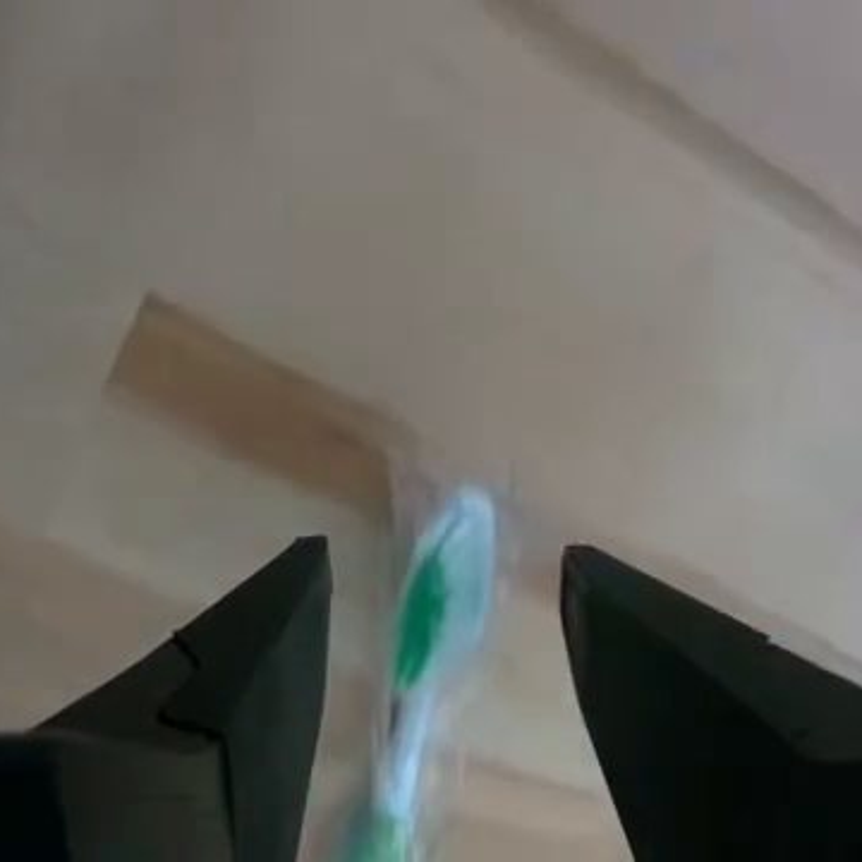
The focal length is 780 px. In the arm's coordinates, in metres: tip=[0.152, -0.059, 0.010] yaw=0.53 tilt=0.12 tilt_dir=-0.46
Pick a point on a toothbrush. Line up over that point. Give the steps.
Toothbrush: at (427, 630)
Going straight down, the gripper lands at: (432, 514)
Offset right in the picture ≈ 0.000 m
Offset up in the picture ≈ -0.022 m
Picture right, in the arm's axes = (cos(yaw), sin(yaw)) = (cos(0.53), sin(0.53)) = (0.863, 0.506)
Picture up, in the arm's axes = (-sin(yaw), cos(yaw)) = (-0.506, 0.863)
Move = offset right * picture right + offset up * picture up = 0.000 * (0.863, 0.506) + (-0.022) * (-0.506, 0.863) = (0.011, -0.019) m
Target = tip + move = (0.152, -0.059) + (0.011, -0.019) = (0.163, -0.078) m
Distance to move = sqrt(0.011^2 + (-0.019)^2) = 0.022 m
Lined up already (within 0.02 m)? 0.022 >= 0.02, so no
